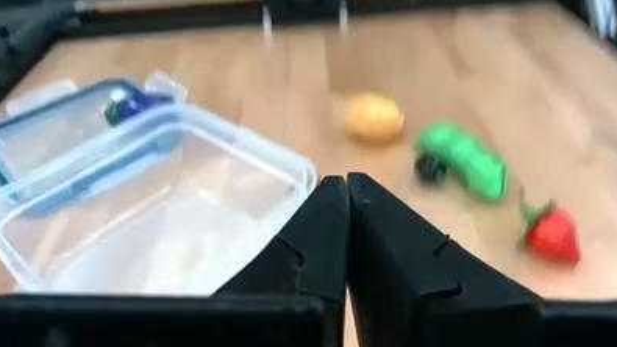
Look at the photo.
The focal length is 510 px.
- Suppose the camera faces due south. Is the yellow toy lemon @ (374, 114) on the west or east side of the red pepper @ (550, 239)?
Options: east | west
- east
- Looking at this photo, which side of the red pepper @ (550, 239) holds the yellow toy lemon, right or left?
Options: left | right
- left
